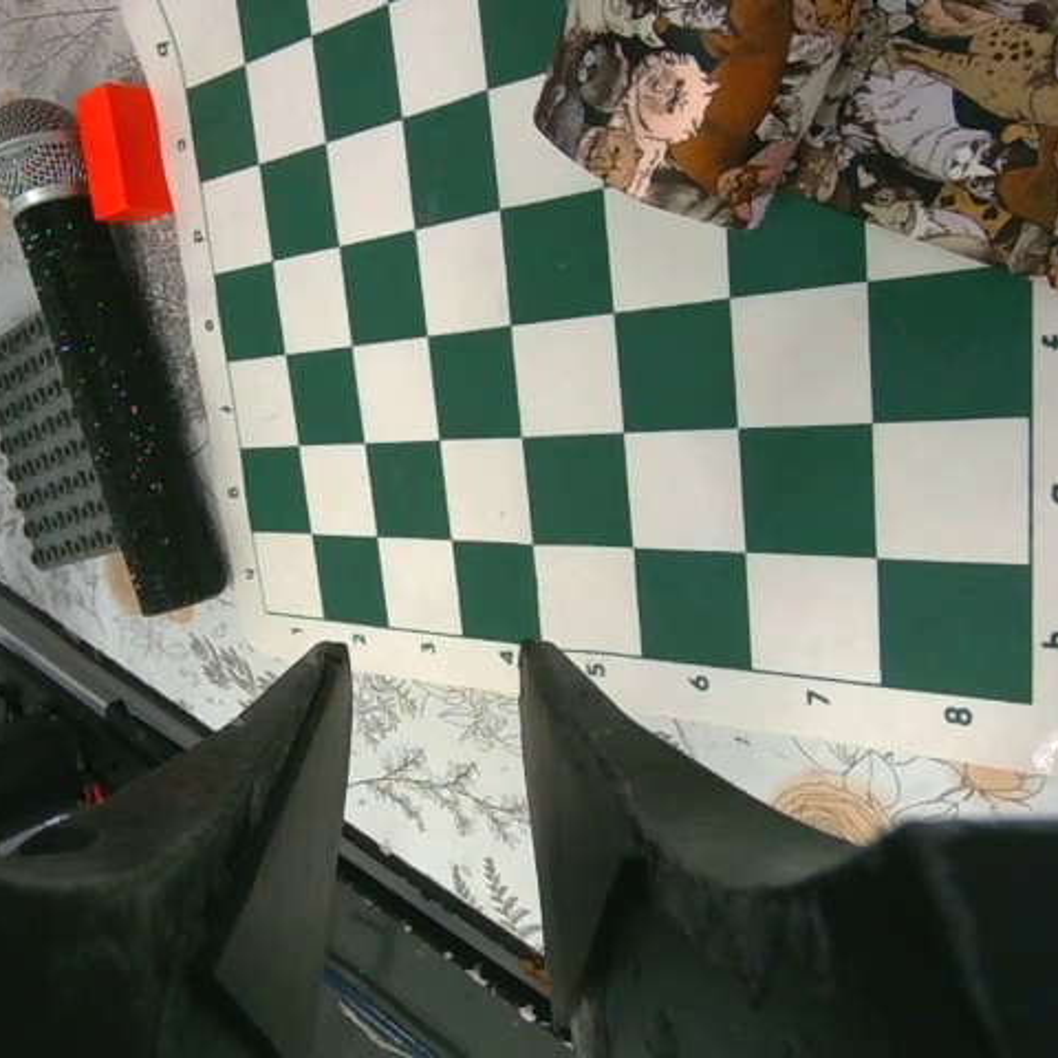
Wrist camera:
measured depth of the wooden block located at (x=115, y=109) (cm)	38.8
the green-and-white chessboard located at (x=633, y=435) camera distance (cm)	29.8
the wooden block located at (x=115, y=109) est. width (cm)	3.0
the wooden block located at (x=115, y=109) maximum length (cm)	5.4
distance between the wooden block located at (x=115, y=109) and the green-and-white chessboard located at (x=633, y=435) (cm)	25.7
